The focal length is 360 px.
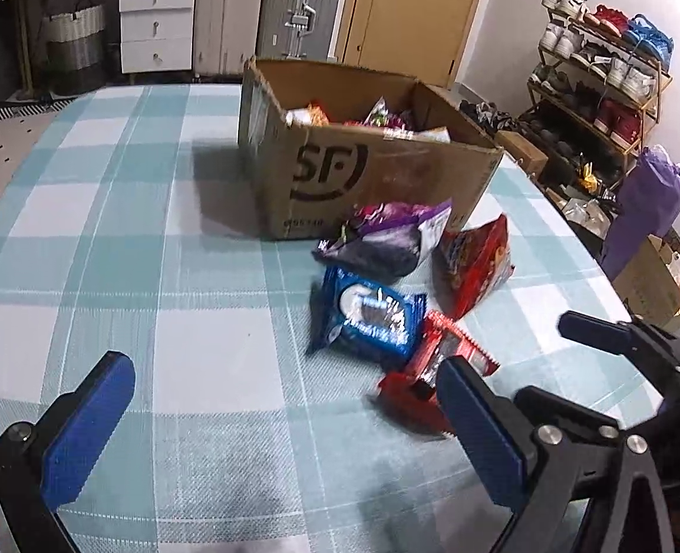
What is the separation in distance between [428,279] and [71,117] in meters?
0.477

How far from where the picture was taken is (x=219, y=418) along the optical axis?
188mm

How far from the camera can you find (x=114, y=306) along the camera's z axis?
212 mm

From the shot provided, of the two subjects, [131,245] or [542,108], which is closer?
[131,245]

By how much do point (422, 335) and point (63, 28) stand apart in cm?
178.8

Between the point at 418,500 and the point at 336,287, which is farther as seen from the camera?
the point at 336,287

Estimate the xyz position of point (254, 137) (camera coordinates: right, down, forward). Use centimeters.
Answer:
(-7.1, -11.9, 29.0)

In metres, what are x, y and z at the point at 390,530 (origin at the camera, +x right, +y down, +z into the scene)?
(0.034, 0.142, 0.167)

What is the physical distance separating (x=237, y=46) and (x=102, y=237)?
59.55 inches

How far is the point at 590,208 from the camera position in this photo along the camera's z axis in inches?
39.51

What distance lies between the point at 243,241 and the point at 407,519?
233mm

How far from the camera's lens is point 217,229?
0.284m

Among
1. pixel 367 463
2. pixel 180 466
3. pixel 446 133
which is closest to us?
pixel 180 466

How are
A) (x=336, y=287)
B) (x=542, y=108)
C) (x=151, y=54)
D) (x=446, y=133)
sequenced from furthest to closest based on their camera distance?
1. (x=542, y=108)
2. (x=151, y=54)
3. (x=446, y=133)
4. (x=336, y=287)

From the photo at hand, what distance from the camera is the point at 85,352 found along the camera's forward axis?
0.607 ft

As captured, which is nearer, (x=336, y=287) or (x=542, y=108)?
(x=336, y=287)

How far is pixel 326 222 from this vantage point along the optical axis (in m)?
0.286

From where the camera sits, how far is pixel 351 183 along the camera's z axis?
261mm

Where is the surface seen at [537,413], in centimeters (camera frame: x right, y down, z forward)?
(9.0, 6.1, 13.8)

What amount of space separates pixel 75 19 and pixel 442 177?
169.4cm

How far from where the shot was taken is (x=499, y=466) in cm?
7.3

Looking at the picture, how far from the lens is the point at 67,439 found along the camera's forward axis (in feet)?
0.192

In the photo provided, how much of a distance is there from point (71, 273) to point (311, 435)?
0.205 meters
